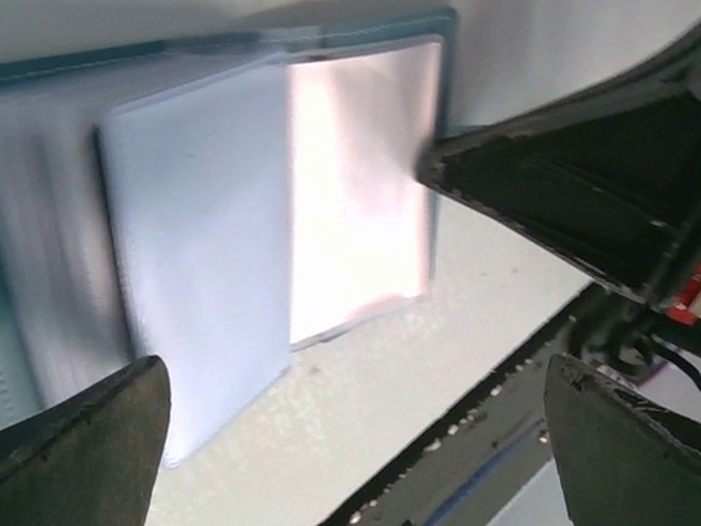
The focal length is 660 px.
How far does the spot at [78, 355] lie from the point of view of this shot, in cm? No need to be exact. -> about 15cm
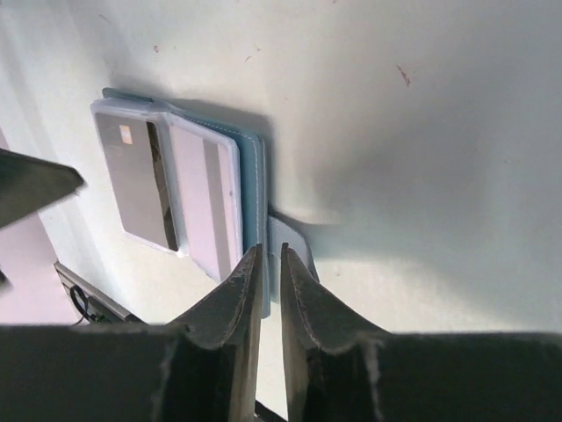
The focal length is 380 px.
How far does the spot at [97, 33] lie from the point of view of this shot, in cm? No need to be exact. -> about 24cm
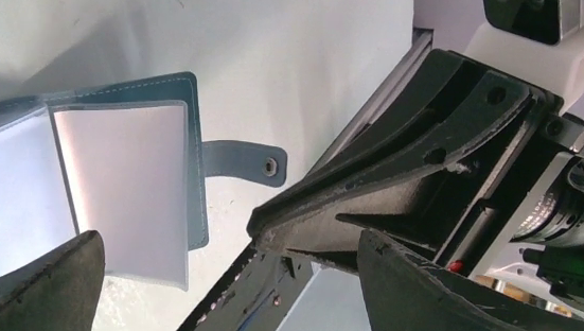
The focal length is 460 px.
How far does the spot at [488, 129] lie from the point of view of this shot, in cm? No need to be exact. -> about 19cm
